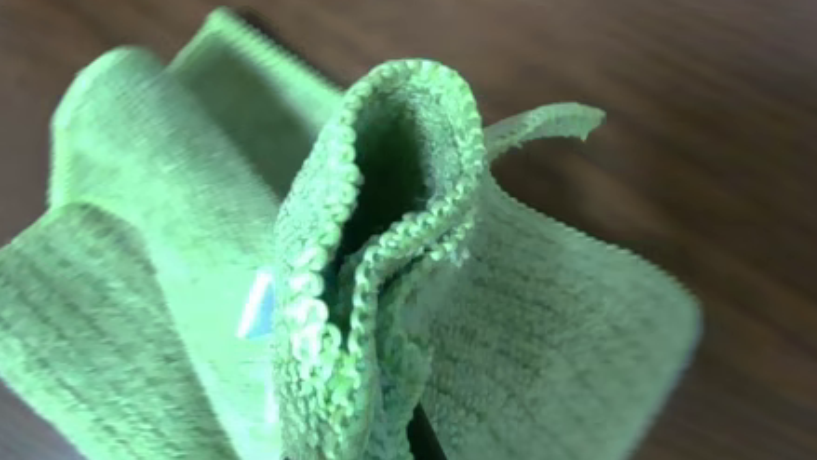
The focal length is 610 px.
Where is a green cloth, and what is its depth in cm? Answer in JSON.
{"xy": [239, 168], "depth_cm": 15.9}
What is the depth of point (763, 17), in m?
0.201
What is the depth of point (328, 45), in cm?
19.8
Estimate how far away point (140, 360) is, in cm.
16.5
